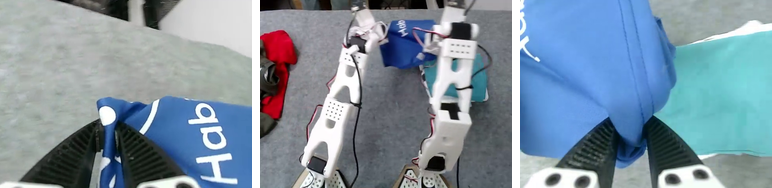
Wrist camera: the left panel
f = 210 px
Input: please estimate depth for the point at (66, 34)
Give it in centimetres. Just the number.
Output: 26.9
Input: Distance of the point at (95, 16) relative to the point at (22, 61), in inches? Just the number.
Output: 4.9
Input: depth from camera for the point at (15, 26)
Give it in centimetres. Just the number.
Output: 24.2
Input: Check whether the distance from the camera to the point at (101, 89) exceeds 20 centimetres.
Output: Yes.
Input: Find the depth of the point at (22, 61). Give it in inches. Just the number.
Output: 9.2
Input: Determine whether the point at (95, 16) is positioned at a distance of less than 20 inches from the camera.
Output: Yes.
